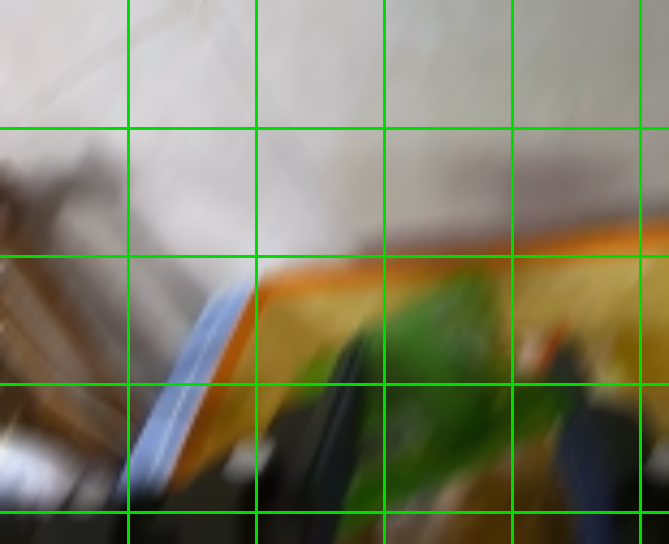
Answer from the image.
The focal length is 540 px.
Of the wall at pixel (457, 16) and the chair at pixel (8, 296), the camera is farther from the chair.
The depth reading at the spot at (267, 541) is 0.070 m.
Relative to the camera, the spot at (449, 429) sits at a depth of 0.112 m.
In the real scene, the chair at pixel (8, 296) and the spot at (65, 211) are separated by 0.153 m, point to point.
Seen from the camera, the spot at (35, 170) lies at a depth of 0.655 m.
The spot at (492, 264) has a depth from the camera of 0.355 m.
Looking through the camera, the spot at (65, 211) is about 0.694 m away.
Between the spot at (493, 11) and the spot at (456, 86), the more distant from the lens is the spot at (456, 86).
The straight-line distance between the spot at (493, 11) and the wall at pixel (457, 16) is 0.025 m.
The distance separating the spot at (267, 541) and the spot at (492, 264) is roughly 0.312 m.
